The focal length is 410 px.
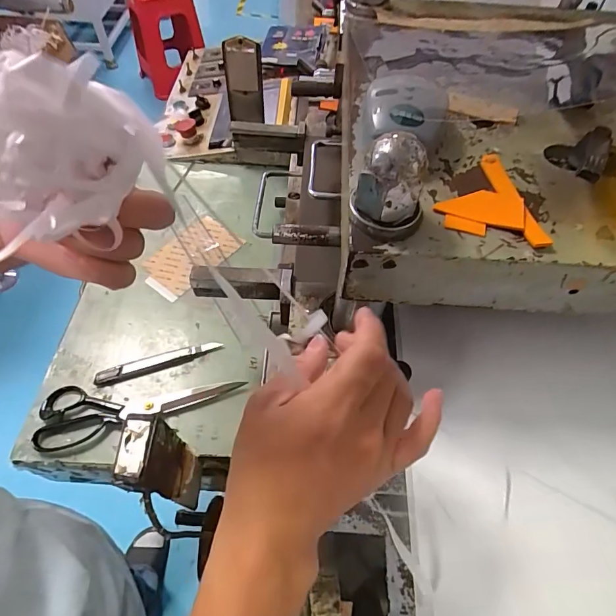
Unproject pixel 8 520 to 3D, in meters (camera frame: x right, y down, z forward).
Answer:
(-0.234, 0.166, 0.318)

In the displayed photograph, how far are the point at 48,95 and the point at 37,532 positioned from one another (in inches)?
13.91

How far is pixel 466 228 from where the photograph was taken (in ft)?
0.974

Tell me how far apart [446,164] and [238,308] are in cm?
35.6

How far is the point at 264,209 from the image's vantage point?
0.717m

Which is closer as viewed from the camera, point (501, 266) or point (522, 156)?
point (501, 266)

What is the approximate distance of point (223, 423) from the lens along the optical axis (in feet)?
1.664

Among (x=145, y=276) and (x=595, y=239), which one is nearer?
(x=595, y=239)

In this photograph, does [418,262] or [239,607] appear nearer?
[239,607]

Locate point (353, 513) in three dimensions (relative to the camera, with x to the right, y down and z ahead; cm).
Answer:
(3.7, 16.7, 33.1)

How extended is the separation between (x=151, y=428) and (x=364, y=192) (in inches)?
8.87

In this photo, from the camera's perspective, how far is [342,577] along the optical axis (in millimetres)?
533

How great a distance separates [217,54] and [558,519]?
3.523 ft

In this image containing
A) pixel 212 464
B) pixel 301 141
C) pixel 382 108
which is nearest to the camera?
pixel 382 108

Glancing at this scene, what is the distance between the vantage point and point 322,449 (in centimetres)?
19.7

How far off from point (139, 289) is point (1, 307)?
1.337 m

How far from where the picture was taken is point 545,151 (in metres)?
0.357

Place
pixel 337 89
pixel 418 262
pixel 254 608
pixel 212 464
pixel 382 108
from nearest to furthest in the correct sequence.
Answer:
pixel 254 608 < pixel 418 262 < pixel 382 108 < pixel 212 464 < pixel 337 89

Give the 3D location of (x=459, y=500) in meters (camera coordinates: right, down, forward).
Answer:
(0.126, 0.160, 0.339)

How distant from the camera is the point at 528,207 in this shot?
0.308 meters

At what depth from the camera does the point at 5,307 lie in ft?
5.180

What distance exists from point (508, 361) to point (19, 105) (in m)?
0.420

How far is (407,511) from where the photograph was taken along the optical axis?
33.3cm
